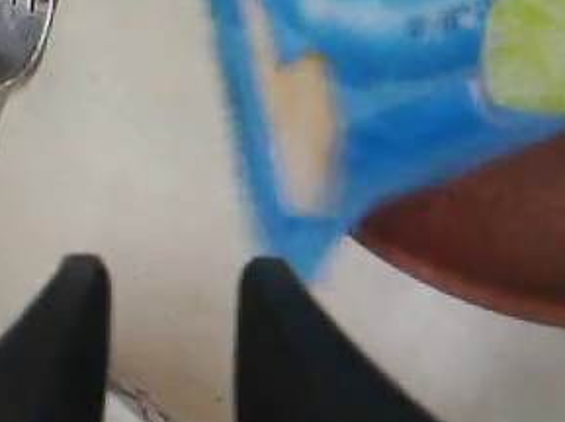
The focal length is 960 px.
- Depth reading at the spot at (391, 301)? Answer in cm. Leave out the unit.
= 21.3
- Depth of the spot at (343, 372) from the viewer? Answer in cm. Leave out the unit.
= 9.2
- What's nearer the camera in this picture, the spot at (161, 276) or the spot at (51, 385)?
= spot at (51, 385)
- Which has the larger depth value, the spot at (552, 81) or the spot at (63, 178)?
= spot at (63, 178)
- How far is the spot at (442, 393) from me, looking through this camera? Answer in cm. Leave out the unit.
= 21.0
